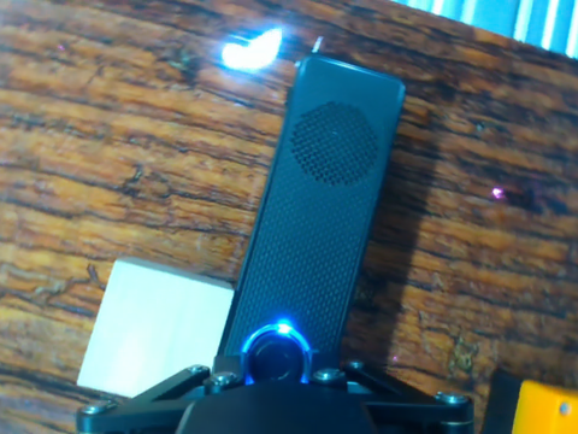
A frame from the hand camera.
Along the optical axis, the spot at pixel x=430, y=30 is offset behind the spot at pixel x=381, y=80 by 6.9 centimetres.
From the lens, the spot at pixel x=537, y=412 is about 29.9 centimetres away.
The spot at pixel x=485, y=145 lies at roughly 35.7 centimetres from the camera.
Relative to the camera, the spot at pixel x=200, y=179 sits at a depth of 32.5 centimetres.
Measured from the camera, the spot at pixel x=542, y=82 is 36.5 centimetres away.
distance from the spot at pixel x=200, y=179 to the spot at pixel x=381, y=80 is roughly 11.9 centimetres
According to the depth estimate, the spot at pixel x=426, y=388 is 34.3 centimetres from the camera.
